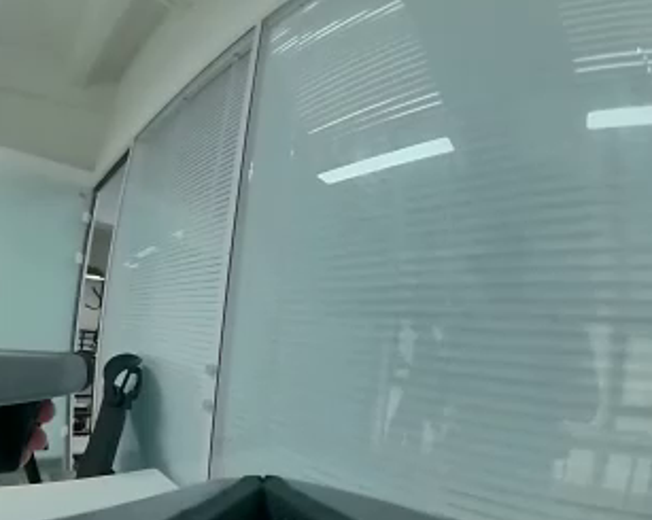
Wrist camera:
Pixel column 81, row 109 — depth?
About 203.4 centimeters
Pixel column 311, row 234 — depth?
About 66.7 centimeters
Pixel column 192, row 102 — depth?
About 119.4 centimeters
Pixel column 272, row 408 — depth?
About 60.7 centimeters
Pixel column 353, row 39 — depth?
About 73.3 centimeters
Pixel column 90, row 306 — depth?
About 190.1 centimeters
